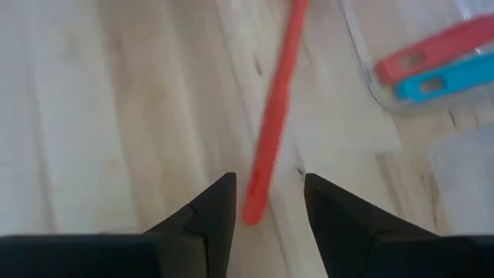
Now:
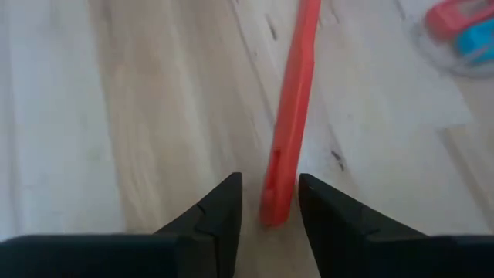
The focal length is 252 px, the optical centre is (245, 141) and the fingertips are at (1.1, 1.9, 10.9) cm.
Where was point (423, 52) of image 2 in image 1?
[372, 94]
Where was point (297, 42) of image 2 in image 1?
[277, 82]
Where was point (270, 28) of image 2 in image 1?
[256, 64]
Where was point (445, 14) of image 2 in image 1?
[389, 67]
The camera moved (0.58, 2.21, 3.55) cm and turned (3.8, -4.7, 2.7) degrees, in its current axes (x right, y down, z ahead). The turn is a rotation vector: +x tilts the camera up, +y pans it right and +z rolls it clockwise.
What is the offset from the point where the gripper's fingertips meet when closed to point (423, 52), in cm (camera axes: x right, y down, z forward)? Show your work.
Same point in image 1: (372, 94)
Lens distortion: small
Without the rotation = (372, 94) rotated by (-3.8, 4.7, -2.7) degrees = (395, 103)
Parallax in y = 103 - 52 = 51 px
Pixels from centre = 103 - 141 = -38 px
Depth = (focal length * move down - pixels from centre * move ahead) / parallax = (252 * 2.21 - (-38) * 3.55) / 51 = (556.92 - (-134.9)) / 51 = 691.82 / 51 = 13.6 cm
Right of the camera = (x - centre x) * depth / focal length = (423 - 245) * 13.6 / 252 = 9.6 cm
Down from the camera = (y - centre y) * depth / focal length = (52 - 141) * 13.6 / 252 = -4.8 cm
Offset = (right, down, depth) - fingertips = (9.6, -4.8, 13.6) - (1.1, 1.9, 10.9) = (8.5, -6.7, 2.7) cm
Between the fingers? no
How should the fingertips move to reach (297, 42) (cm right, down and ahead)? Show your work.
Same point in image 1: (277, 82)
Lens distortion: small
Without the rotation = (277, 82) rotated by (-3.8, 4.7, -2.7) degrees = (295, 97)
Parallax in y = 97 - 42 = 55 px
Pixels from centre = 97 - 141 = -44 px
Depth = (focal length * move down - pixels from centre * move ahead) / parallax = (252 * 2.21 - (-44) * 3.55) / 55 = (556.92 - (-156.2)) / 55 = 713.12 / 55 = 13.0 cm
Right of the camera = (x - centre x) * depth / focal length = (297 - 245) * 13.0 / 252 = 2.7 cm
Down from the camera = (y - centre y) * depth / focal length = (42 - 141) * 13.0 / 252 = -5.1 cm
Offset = (right, down, depth) - fingertips = (2.7, -5.1, 13.0) - (1.1, 1.9, 10.9) = (1.6, -7.0, 2.1) cm
Between the fingers? no
